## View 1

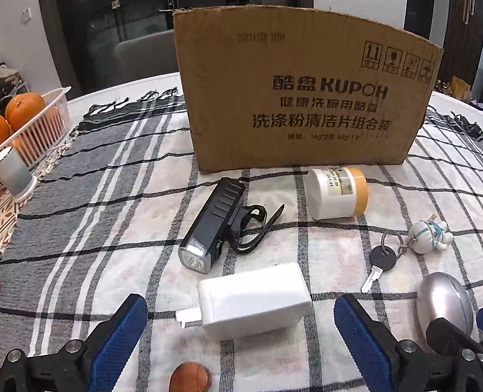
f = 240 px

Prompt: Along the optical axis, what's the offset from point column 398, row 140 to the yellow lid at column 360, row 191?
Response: -4.7 cm

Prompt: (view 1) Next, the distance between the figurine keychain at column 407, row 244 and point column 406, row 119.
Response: 12.2 cm

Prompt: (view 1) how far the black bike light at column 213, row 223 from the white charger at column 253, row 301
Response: 6.7 cm

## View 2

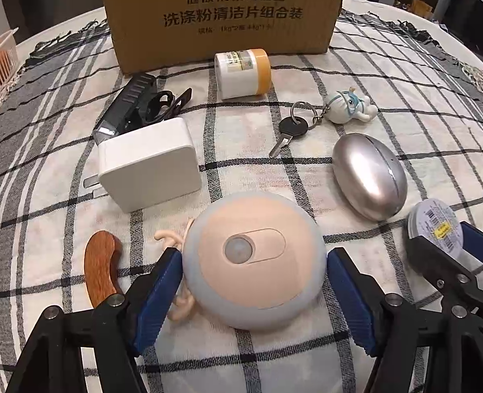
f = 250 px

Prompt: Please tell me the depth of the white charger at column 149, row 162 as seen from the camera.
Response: 11.4 cm

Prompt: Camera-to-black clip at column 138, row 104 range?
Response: 16.2 cm

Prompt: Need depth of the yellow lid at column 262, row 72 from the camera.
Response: 17.0 cm

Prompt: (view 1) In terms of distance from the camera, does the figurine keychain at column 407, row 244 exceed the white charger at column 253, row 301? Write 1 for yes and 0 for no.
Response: 1

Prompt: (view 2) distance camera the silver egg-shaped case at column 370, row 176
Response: 13.0 cm

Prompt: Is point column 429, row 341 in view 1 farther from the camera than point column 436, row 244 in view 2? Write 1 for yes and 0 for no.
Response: 0

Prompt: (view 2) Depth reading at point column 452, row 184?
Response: 16.2 cm

